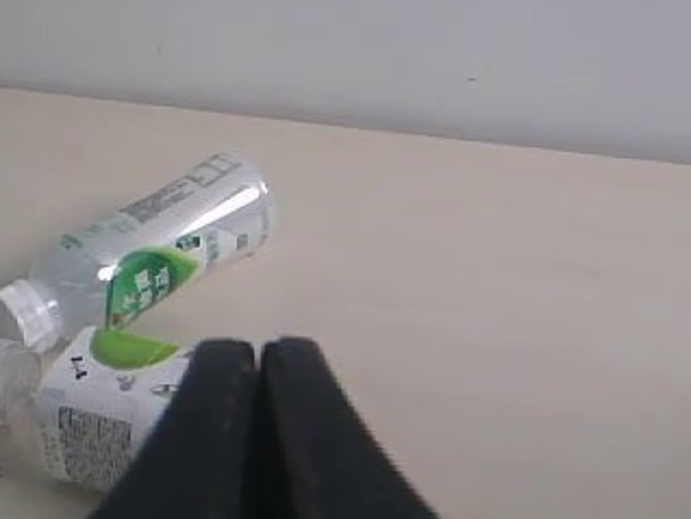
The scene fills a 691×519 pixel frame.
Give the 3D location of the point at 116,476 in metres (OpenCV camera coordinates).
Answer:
(-0.103, 0.096, 0.488)

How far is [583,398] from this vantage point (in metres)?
0.569

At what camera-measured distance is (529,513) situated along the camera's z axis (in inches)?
20.06

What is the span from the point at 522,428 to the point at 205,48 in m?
0.412

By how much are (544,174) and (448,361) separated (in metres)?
0.208

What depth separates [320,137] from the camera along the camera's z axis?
2.594 ft

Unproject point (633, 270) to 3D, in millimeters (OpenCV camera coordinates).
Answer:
(168, 5, 657)

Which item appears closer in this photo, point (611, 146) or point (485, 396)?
point (485, 396)

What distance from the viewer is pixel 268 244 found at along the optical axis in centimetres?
67.8

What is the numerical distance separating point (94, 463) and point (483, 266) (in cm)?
27.3

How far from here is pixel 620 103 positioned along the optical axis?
2.516 ft

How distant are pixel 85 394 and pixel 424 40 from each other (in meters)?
0.403

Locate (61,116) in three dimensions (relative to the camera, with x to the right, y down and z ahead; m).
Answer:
(-0.223, -0.112, 0.824)

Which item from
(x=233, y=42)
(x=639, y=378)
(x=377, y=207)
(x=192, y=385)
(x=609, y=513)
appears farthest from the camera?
(x=233, y=42)

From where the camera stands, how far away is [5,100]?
2.777 ft

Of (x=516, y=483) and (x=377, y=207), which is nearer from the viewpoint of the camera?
(x=516, y=483)

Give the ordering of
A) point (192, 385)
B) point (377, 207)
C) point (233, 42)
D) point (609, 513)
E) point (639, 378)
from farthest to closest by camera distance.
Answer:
point (233, 42) > point (377, 207) > point (639, 378) > point (609, 513) > point (192, 385)

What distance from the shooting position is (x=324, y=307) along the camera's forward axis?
0.626 m

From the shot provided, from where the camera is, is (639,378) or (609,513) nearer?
(609,513)

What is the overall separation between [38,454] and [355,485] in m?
0.466

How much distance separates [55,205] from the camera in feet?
2.356

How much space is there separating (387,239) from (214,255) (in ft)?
0.393

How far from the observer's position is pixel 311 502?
8.6 cm
